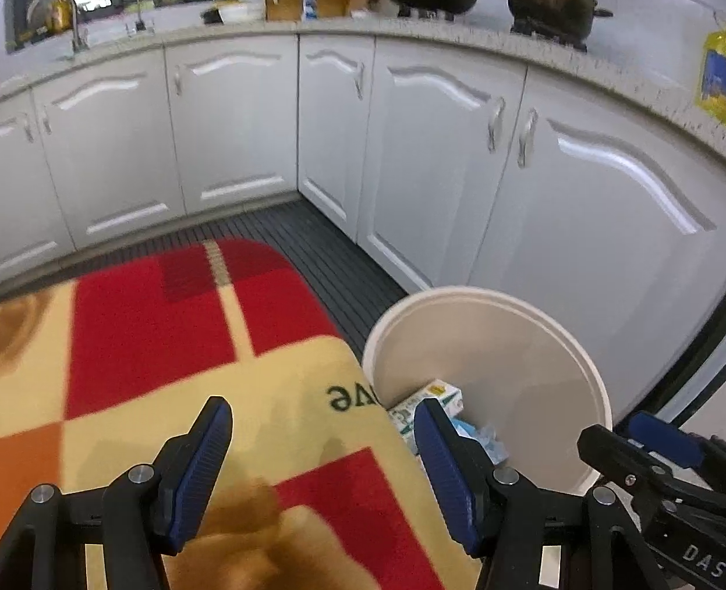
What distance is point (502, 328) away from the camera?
0.413m

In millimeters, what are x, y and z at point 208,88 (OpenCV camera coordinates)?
(-484, -698, 966)

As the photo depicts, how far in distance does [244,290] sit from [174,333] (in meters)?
0.063

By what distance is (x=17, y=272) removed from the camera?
0.860 m

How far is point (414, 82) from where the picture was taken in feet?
2.300

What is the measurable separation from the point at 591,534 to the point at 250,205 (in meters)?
1.440

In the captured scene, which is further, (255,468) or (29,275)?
(29,275)

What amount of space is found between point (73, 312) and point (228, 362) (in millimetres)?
151

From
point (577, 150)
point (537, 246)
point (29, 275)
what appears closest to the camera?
point (577, 150)

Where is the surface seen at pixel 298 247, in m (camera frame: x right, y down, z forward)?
(-0.214, -0.162, 1.194)

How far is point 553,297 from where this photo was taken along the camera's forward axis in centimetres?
59.2

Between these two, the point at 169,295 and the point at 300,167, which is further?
the point at 300,167

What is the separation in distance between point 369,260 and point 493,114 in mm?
666

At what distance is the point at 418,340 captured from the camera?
410 millimetres

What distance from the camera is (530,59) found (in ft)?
1.435

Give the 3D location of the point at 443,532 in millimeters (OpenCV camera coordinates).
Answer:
(44, 117, 148)

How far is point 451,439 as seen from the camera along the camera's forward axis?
9.5 cm

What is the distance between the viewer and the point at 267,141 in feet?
3.991

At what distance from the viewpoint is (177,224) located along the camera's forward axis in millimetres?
1209

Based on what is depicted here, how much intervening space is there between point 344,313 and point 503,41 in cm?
75.9

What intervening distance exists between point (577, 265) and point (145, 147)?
4.065 feet

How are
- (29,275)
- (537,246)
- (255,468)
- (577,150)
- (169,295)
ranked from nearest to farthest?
1. (255,468)
2. (169,295)
3. (577,150)
4. (537,246)
5. (29,275)

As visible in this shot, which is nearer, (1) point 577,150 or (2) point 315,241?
(1) point 577,150
